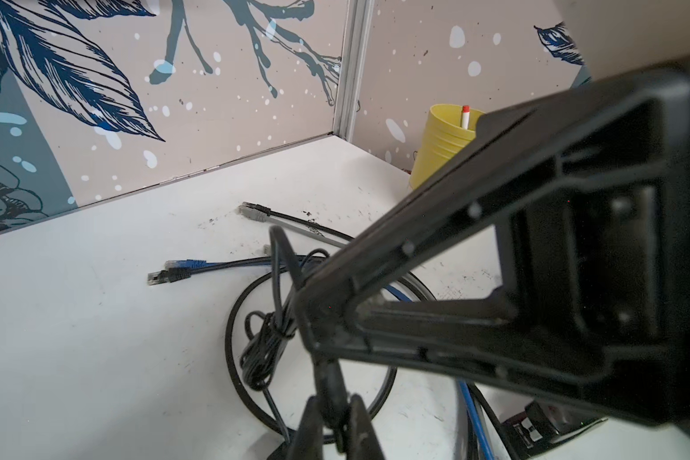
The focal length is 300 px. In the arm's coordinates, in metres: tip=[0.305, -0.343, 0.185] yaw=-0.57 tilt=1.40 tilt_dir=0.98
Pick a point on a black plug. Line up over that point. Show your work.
Black plug: at (330, 388)
Spot straight below the gripper: (330, 410)
Error right in the image: about -0.002 m
Error up in the image: about 0.000 m
Image right, in the arm's axes = (cos(yaw), sin(yaw)) = (cos(-0.57), sin(-0.57)) = (0.842, -0.540)
Image up, in the arm's axes = (-sin(yaw), cos(yaw)) = (0.540, 0.842)
Move = error right * image right + error up * image up = -0.002 * (0.842, -0.540) + 0.000 * (0.540, 0.842) = (-0.002, 0.001) m
Target = tip + move = (0.305, -0.343) + (-0.002, 0.001) = (0.303, -0.342) m
Length of the move = sqrt((-0.002)^2 + 0.001^2) = 0.002 m
Already lined up (within 0.02 m)? 0.002 < 0.02, so yes
